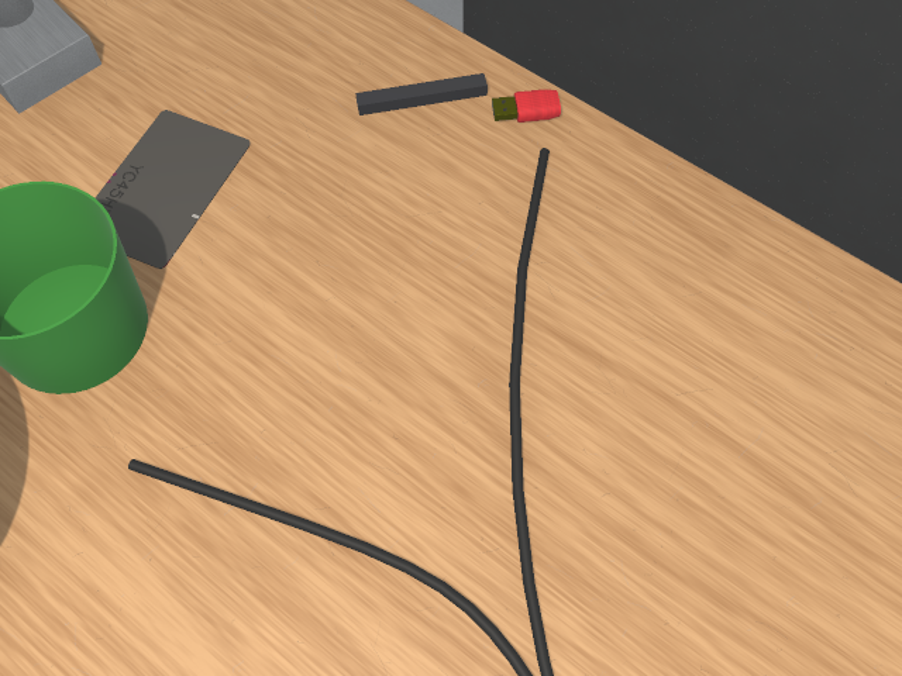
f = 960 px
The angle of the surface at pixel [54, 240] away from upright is 4°.
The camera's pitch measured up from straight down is 28°.
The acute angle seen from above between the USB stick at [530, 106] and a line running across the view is 7°.
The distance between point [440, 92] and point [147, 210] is 16.1 cm.
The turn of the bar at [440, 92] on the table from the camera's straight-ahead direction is 80°.
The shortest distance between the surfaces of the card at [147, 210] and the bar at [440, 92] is 5.8 cm.
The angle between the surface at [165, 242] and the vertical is 90°.
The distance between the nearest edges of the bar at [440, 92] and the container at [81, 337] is 14.4 cm.
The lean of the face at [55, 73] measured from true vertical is 0°.
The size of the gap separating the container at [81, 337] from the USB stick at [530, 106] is 19.6 cm.
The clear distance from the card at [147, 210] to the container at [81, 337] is 1.0 cm.
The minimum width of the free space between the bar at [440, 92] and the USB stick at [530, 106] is 0.8 cm.
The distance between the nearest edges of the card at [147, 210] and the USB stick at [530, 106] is 12.7 cm.
